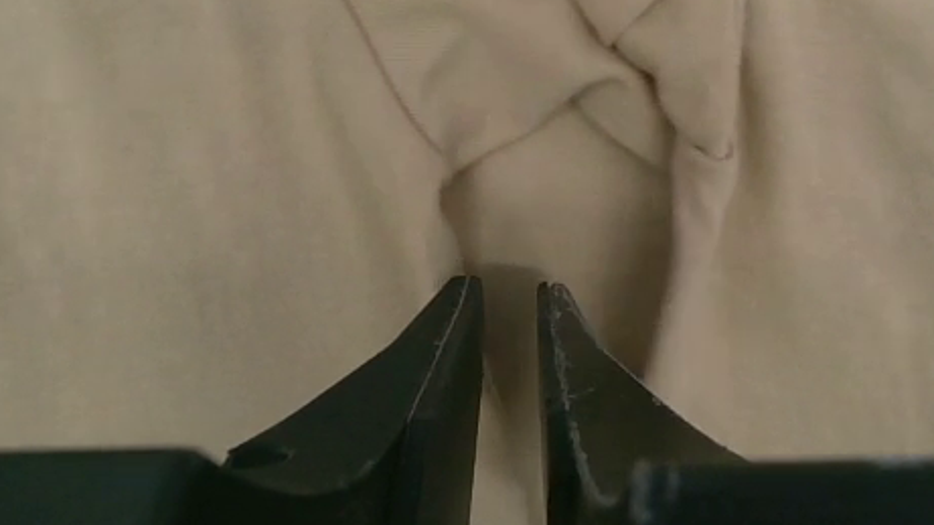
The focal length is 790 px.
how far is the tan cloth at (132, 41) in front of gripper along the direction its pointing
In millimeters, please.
40 mm
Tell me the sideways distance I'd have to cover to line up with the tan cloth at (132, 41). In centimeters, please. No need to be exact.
7 cm left
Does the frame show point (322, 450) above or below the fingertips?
below
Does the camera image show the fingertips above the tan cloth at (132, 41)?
no
